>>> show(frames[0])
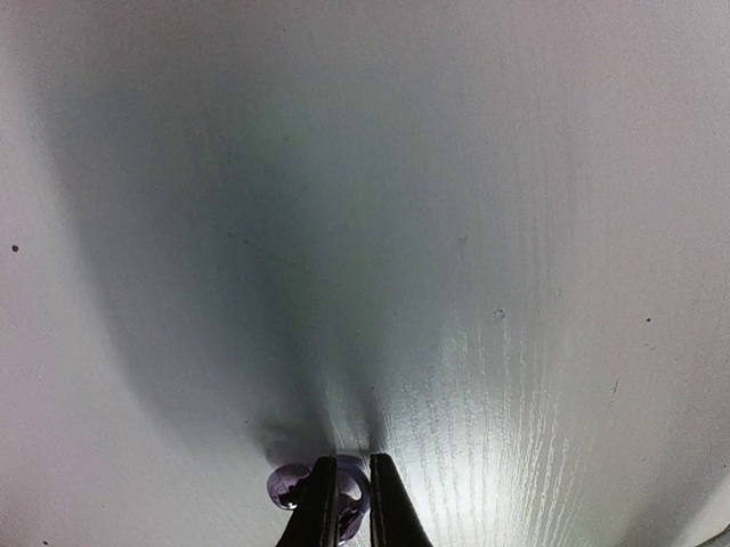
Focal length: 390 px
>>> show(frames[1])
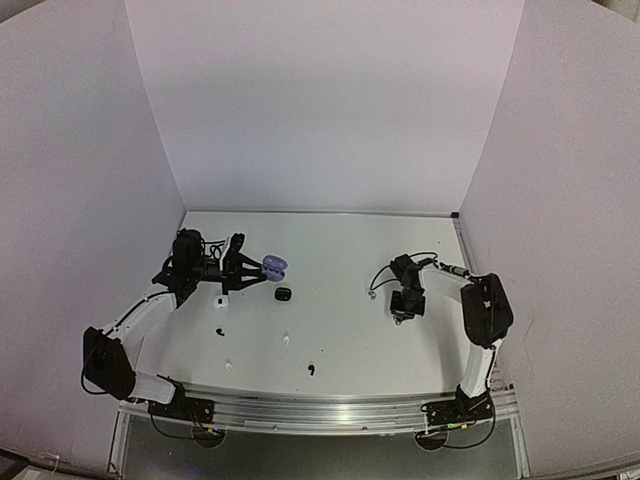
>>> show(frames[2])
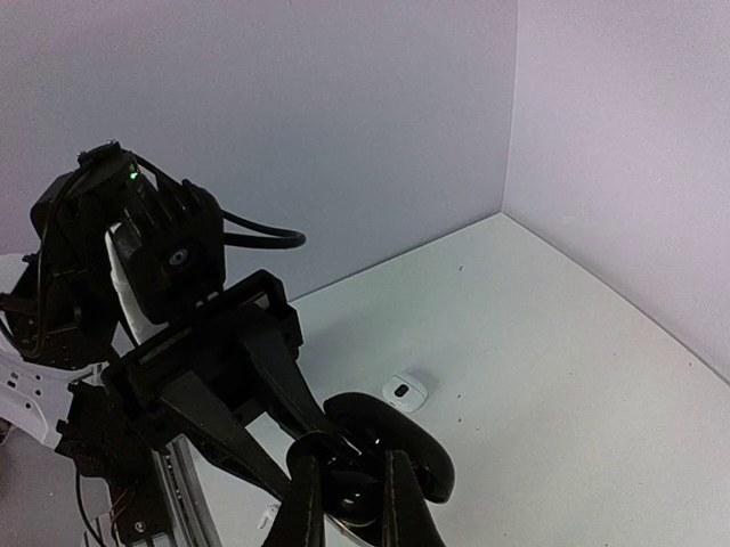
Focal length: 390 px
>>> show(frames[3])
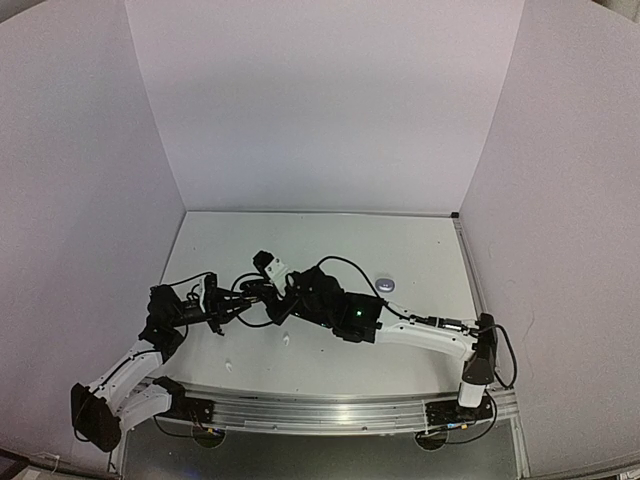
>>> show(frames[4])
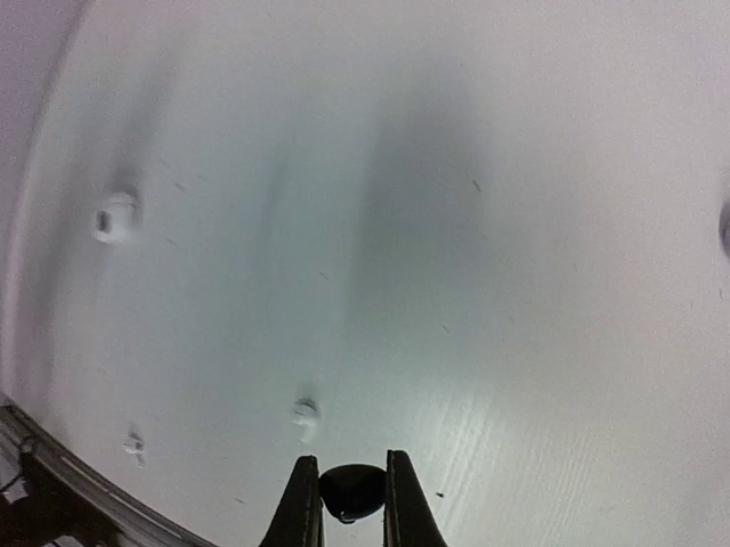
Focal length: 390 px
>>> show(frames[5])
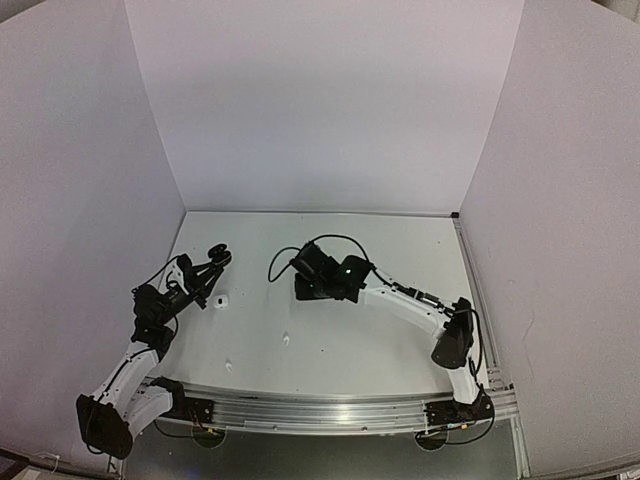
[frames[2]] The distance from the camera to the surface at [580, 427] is 41.8 centimetres.
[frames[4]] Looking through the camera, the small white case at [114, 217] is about 31.0 centimetres away.
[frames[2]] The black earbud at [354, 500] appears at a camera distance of 7.1 centimetres.
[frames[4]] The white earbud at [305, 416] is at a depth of 27.7 centimetres.
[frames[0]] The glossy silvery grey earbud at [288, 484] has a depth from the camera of 9.5 centimetres.
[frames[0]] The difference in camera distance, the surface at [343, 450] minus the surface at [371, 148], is 3.3 centimetres.
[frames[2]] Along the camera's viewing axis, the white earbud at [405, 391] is 47.6 centimetres out.
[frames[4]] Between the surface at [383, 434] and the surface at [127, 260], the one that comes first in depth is the surface at [383, 434].
